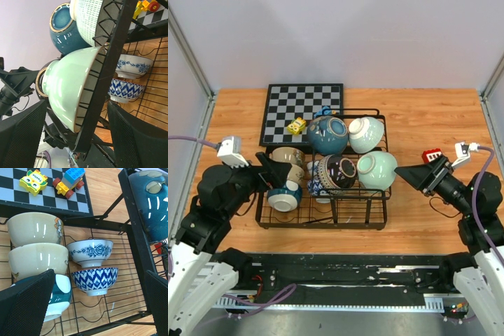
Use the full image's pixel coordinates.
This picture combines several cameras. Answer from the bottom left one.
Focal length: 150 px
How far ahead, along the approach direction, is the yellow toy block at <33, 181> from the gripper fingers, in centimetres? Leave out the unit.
31.8

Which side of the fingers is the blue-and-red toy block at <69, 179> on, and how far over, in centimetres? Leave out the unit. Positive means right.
-9.0

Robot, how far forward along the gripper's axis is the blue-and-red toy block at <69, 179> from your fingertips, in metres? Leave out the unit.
0.344

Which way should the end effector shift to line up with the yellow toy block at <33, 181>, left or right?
left

